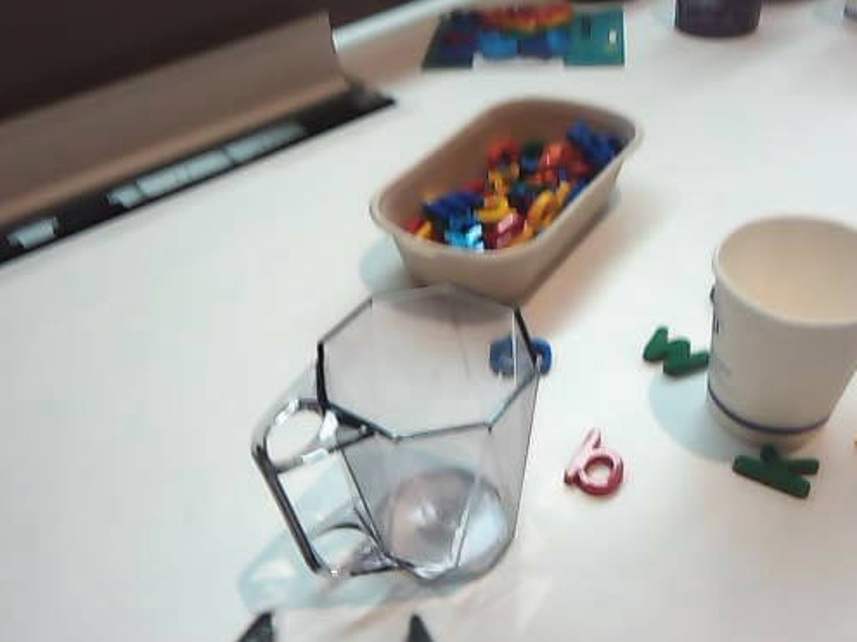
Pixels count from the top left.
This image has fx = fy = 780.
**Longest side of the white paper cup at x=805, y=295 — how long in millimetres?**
close to 100 mm

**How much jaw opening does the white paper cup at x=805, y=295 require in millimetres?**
Somewhere near 64 mm.

